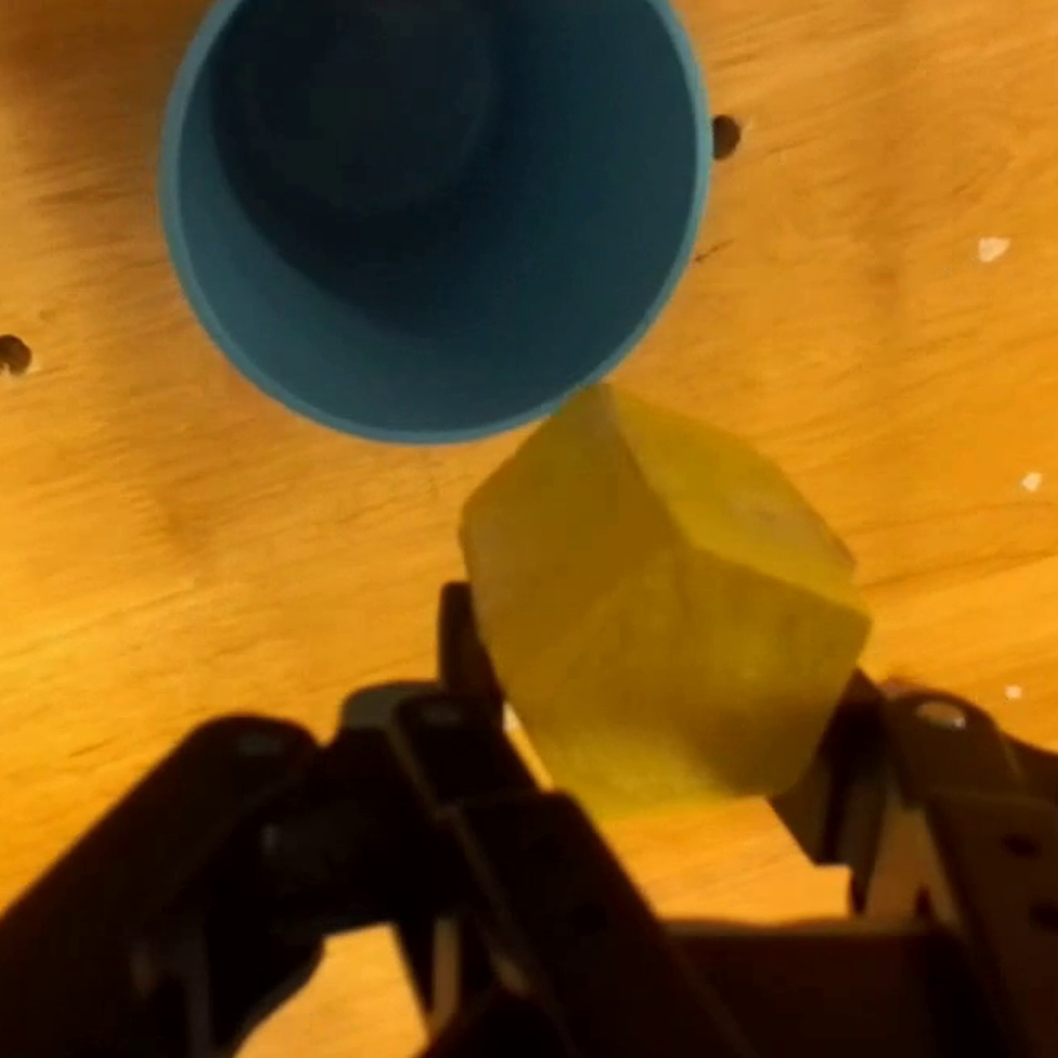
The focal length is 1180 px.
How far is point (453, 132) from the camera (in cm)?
24.4
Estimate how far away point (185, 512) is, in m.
0.28
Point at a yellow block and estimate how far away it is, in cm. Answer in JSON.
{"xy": [673, 617], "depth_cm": 12.5}
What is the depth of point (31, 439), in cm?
26.5
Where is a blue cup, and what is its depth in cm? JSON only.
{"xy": [437, 140], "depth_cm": 24.4}
